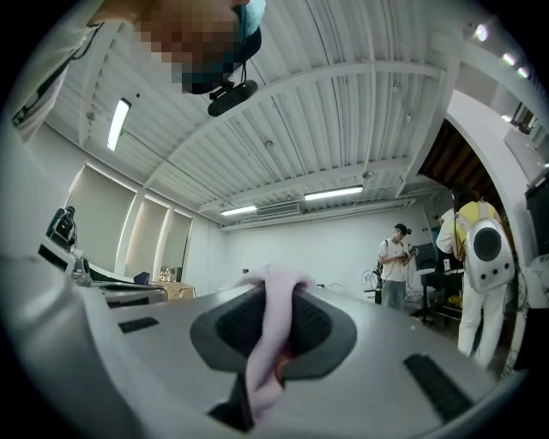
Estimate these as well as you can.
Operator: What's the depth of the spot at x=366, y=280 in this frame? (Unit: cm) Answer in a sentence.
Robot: In this image, the depth of the spot at x=366, y=280 is roughly 269.8 centimetres.
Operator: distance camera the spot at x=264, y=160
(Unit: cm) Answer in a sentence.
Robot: The z-distance from the camera to the spot at x=264, y=160 is 225.8 centimetres.
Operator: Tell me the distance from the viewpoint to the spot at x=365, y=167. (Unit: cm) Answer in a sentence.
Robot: Along the camera's viewing axis, the spot at x=365, y=167 is 190.2 centimetres out.
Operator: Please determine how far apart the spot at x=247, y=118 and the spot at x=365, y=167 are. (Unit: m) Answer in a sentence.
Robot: The distance of the spot at x=247, y=118 from the spot at x=365, y=167 is about 2.044 metres.
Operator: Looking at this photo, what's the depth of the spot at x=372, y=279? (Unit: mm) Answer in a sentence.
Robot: Relative to the camera, the spot at x=372, y=279 sits at a depth of 2643 millimetres.
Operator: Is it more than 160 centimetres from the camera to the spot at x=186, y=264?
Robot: Yes.
